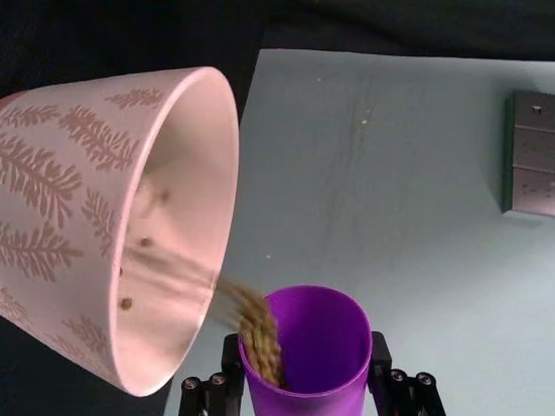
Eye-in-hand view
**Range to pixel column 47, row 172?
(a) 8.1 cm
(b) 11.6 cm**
b

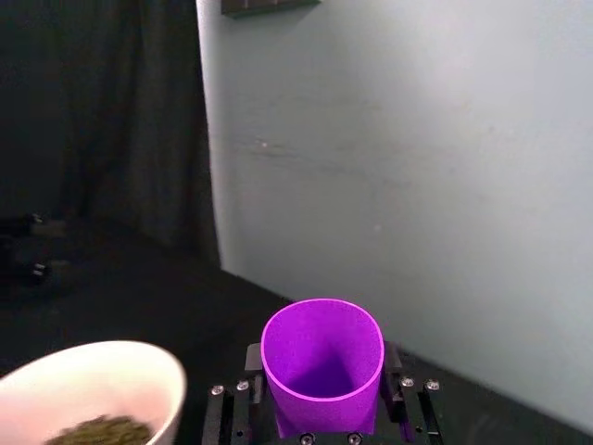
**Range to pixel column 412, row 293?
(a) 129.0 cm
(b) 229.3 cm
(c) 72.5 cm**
c

